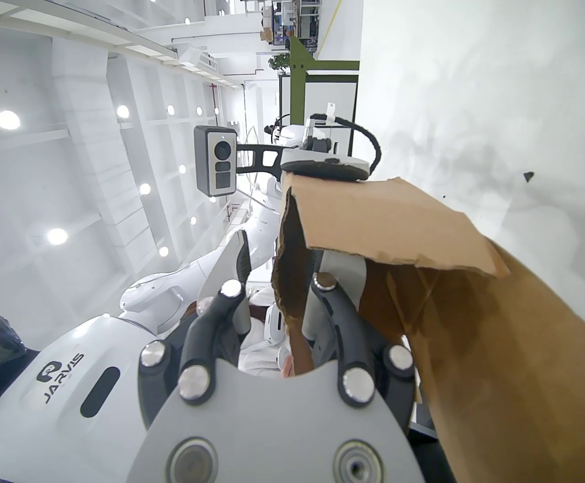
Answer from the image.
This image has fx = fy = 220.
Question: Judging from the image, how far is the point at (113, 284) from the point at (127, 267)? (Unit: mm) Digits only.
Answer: 398

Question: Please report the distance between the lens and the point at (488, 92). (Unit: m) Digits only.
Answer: 0.168

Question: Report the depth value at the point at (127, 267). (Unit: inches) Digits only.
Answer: 164.0

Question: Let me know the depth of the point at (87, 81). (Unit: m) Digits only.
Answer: 3.228

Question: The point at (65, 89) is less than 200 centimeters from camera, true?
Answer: Nope

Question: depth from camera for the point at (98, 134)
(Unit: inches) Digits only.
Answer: 138.8

